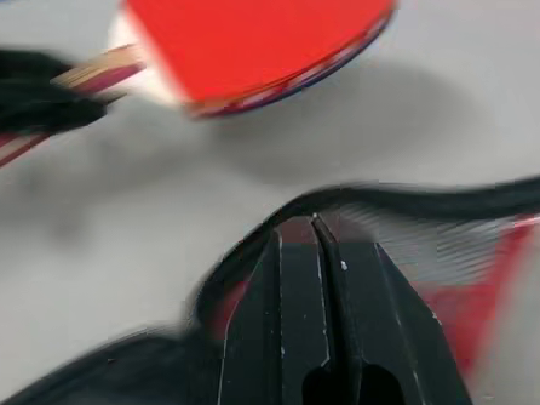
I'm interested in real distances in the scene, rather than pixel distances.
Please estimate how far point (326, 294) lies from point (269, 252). It comes to 13 millimeters.
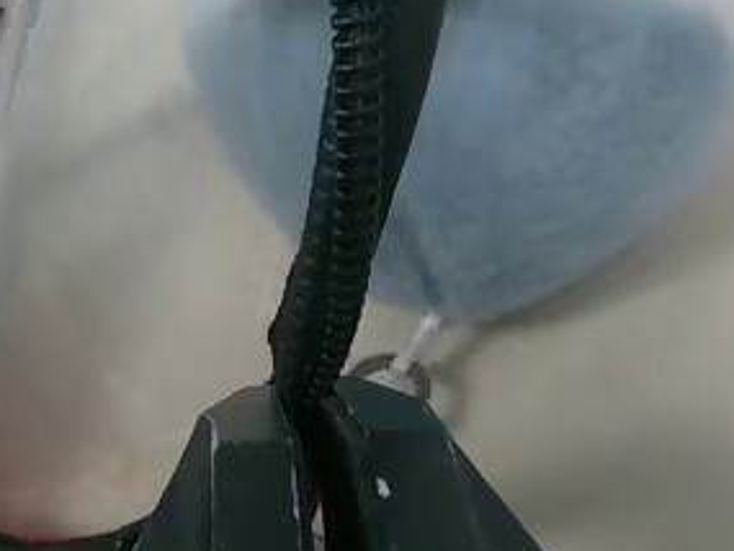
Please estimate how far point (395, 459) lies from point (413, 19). It comes to 32 millimeters.
